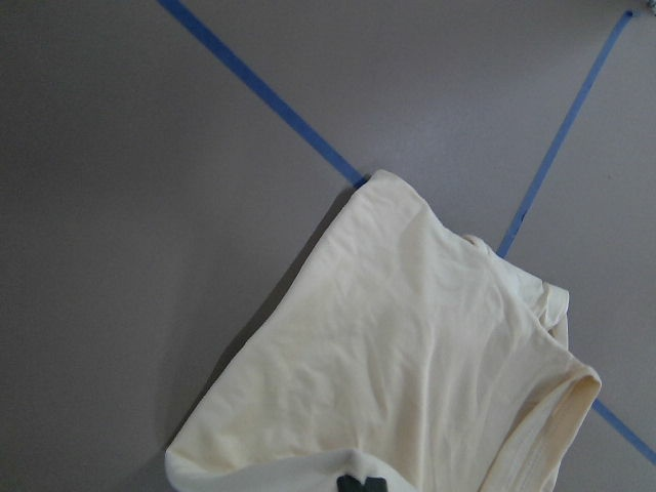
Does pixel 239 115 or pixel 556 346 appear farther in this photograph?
pixel 556 346

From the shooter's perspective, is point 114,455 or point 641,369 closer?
point 114,455

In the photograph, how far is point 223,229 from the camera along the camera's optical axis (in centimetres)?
28.4

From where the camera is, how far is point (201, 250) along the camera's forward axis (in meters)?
0.277

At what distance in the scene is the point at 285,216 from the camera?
11.91 inches

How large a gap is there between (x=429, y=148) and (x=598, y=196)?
0.631 ft

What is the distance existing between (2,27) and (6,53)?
0.014 metres

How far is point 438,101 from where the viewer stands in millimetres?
367

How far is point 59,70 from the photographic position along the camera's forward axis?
0.254m

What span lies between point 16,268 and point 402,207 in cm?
23.2

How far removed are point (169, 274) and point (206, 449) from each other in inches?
3.90

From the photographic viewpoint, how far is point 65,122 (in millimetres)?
253

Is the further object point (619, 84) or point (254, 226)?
point (619, 84)

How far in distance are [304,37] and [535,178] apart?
0.739 feet

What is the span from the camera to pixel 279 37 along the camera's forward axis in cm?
31.3

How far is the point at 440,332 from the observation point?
0.333 m

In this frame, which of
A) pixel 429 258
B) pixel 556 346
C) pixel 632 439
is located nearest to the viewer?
pixel 429 258

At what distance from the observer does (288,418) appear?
0.930ft

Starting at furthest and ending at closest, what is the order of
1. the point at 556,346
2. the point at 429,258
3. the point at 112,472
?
the point at 556,346
the point at 429,258
the point at 112,472

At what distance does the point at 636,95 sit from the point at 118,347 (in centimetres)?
52.1

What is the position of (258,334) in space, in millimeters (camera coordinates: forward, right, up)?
(283, -41, -51)

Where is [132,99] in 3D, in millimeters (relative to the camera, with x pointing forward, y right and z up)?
(269, -110, 84)

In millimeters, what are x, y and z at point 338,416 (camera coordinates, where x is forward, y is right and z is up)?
(296, 6, -104)
